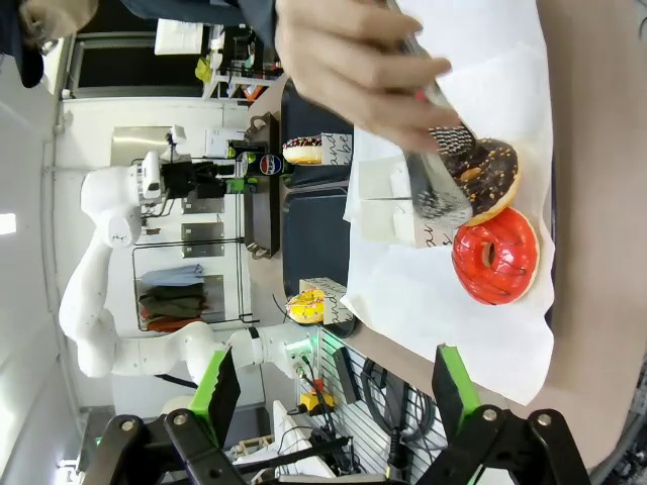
Operator: Suppose a depth sensor read the red donut at x=495, y=253 as exactly as far away as the chocolate donut at x=299, y=151, and the reading for the chocolate donut at x=299, y=151 was accurate. Was the reading for the red donut at x=495, y=253 too high or too low?
1) too high
2) too low
Robot: 1
Operator: Nudge the chocolate donut at x=299, y=151 a little leftward in the picture: are the red donut at x=495, y=253 and the chocolate donut at x=299, y=151 then further apart or closer together?
1) closer together
2) further apart
Robot: 2
Operator: Slicing the image top to bottom at a point between the chocolate donut at x=299, y=151 and the red donut at x=495, y=253, would the chocolate donut at x=299, y=151 be in the right or left half?
1) right
2) left
Robot: 2
